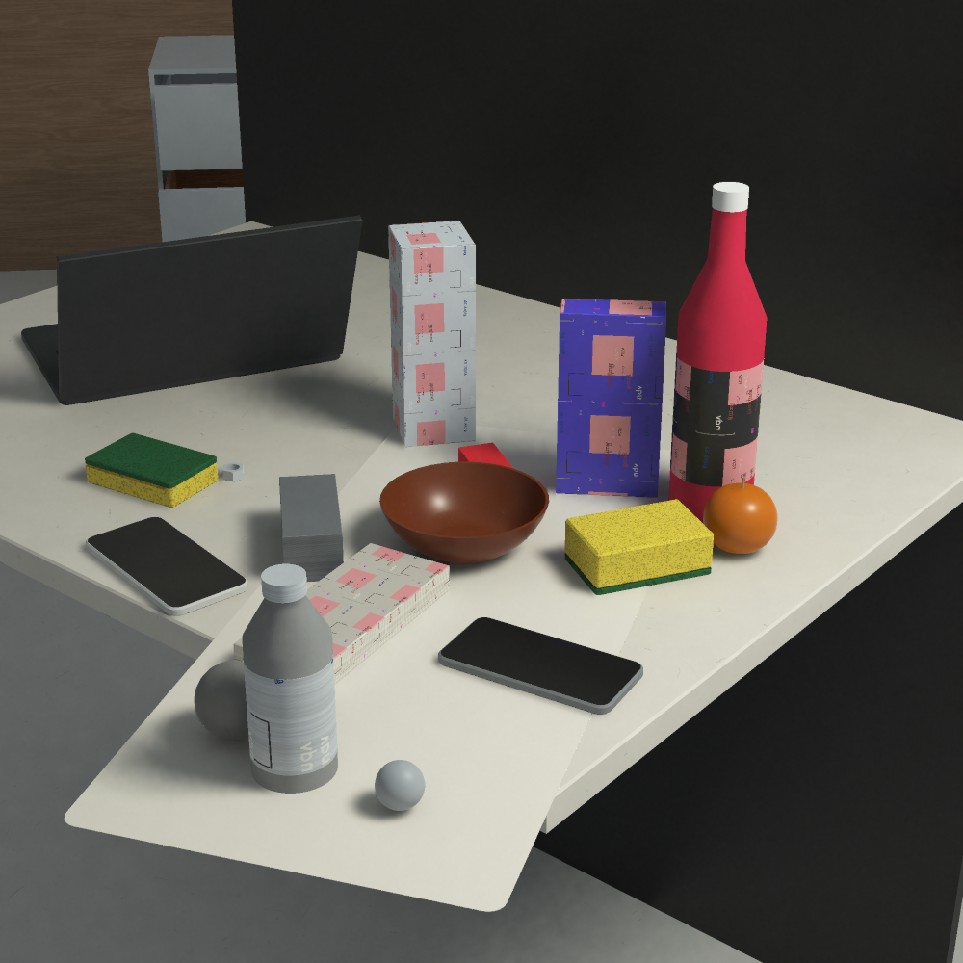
Is the laptop located at x=197, y=310 nearer the camera than the bottle located at x=290, y=687, or is it the reverse?
A. the laptop
B. the bottle
B

what depth is the sponge located at x=637, y=546 at
A. 45 centimeters
B. 25 centimeters
C. 80 centimeters
D. 144 centimeters
D

I'd like to know the distance between the sponge located at x=637, y=546 and the laptop located at x=197, y=310.
A. 99 centimeters
B. 58 centimeters
C. 169 centimeters
D. 289 centimeters
B

Quick one: depth of the nut located at x=233, y=472?
A. 163 centimeters
B. 77 centimeters
C. 17 centimeters
D. 37 centimeters
A

